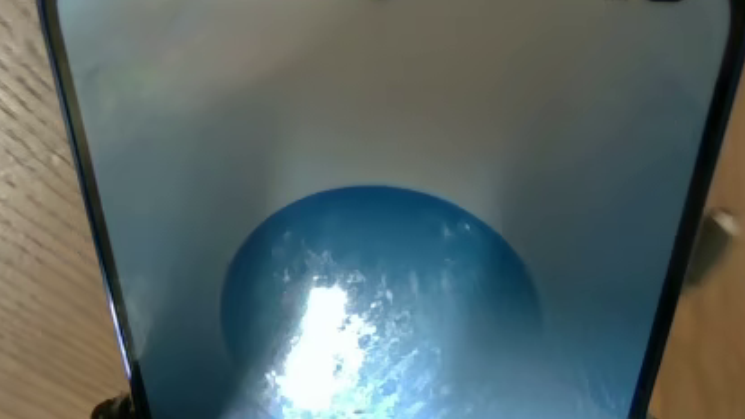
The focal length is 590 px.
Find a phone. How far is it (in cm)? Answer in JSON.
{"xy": [396, 114], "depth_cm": 7.1}
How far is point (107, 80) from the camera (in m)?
0.070
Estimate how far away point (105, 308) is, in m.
0.158
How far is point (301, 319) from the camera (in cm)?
8.1
